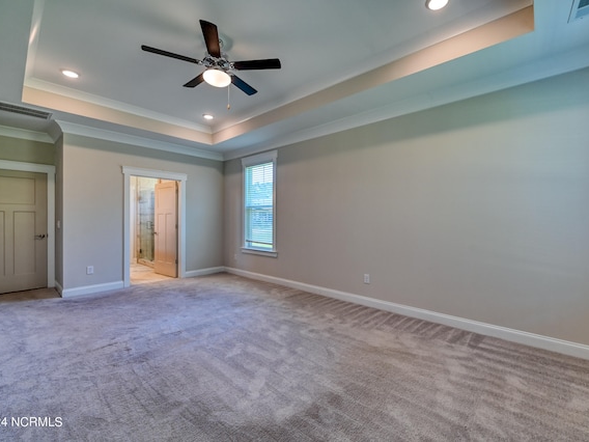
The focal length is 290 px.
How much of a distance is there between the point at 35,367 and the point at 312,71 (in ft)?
12.7

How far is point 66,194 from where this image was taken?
14.8ft

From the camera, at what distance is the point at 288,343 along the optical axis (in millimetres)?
2784

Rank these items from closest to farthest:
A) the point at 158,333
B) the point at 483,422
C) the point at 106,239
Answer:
the point at 483,422
the point at 158,333
the point at 106,239

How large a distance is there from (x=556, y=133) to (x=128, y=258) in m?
6.08

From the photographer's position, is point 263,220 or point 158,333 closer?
point 158,333

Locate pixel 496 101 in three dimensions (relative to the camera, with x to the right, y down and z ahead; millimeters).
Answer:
(2083, -1236, 2898)

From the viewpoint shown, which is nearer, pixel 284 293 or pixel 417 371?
pixel 417 371

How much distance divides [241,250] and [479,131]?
461 centimetres

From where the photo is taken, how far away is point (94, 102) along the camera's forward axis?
13.8 feet

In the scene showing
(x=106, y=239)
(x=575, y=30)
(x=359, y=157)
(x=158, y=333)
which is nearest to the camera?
(x=575, y=30)

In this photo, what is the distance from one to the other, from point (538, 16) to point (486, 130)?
1.08 m

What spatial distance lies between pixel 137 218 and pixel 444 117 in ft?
25.9

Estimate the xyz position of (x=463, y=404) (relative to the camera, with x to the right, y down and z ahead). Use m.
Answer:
(1.12, 1.21, 1.86)

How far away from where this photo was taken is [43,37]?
9.25 feet

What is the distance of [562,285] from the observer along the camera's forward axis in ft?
8.38

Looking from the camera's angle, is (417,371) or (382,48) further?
(382,48)

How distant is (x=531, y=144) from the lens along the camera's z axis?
2701mm

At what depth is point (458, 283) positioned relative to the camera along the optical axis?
3148mm

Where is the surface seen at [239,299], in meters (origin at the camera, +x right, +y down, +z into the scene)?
(-0.83, 1.17, 4.31)

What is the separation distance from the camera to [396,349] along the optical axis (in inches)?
105

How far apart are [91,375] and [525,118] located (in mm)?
4432

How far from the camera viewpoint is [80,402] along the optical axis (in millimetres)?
1926
